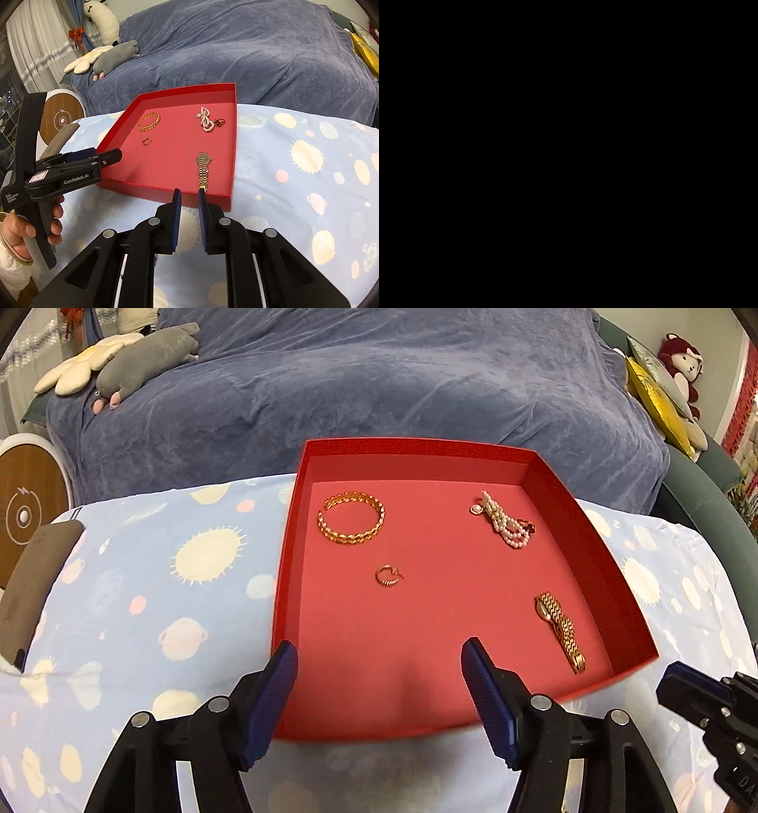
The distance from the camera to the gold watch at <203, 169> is 8.2 inches.
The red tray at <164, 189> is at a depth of 6.1 inches.
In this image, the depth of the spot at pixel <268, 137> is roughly 9.1 inches.
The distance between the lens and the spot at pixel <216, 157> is 9.0 inches.
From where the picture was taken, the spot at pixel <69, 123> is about 35.8 inches away.
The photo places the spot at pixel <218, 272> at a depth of 5.0 inches.
